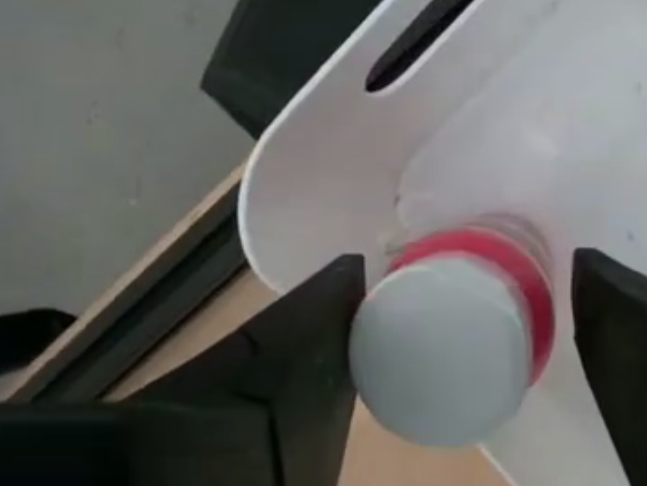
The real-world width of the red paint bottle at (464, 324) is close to 2.6 cm.
